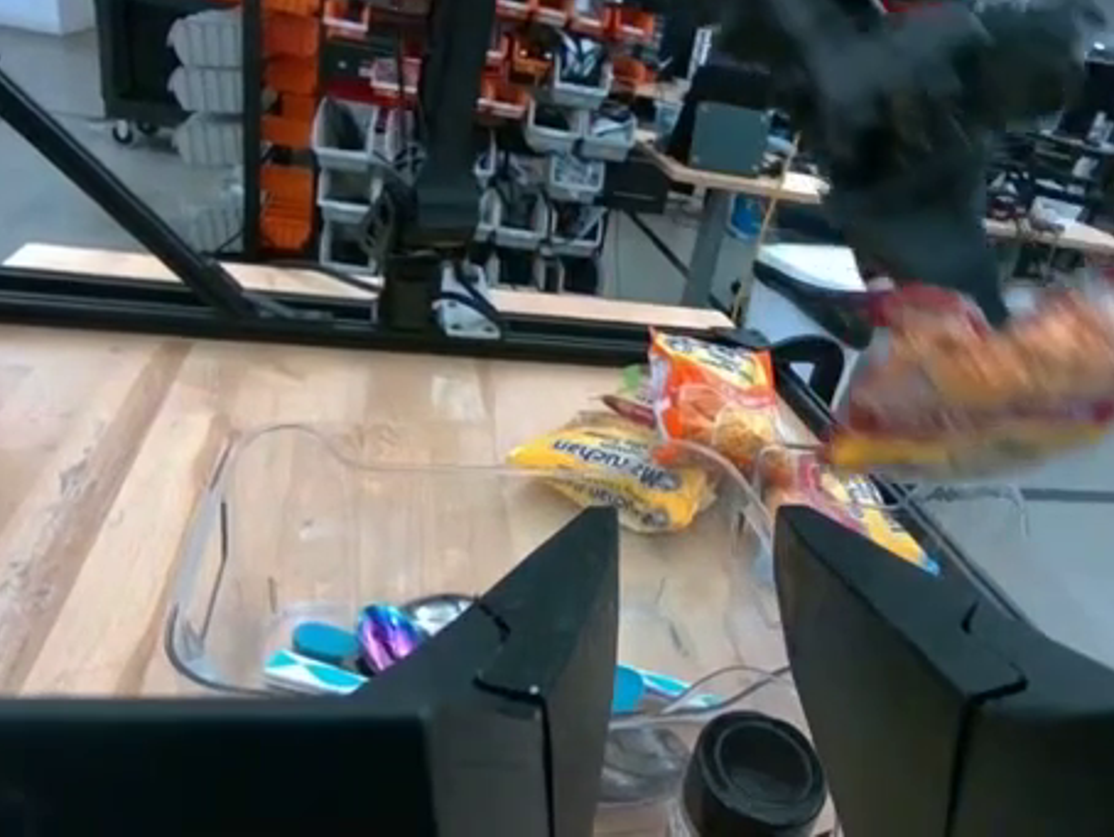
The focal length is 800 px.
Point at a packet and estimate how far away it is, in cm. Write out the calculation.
Location: (595, 452)
Edges: (547, 434), (702, 508)
Span in pixels = √((702 - 547)² + (508 - 434)²) = 172 px
True span ≈ 11.9 cm
Depth = focal length × true span / span in pixels = 800 × 11.9 / 172 = 55.3 cm
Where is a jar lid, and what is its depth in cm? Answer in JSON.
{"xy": [752, 776], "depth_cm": 25.2}
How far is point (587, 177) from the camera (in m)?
2.153
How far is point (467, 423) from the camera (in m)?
0.621
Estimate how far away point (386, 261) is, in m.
0.677
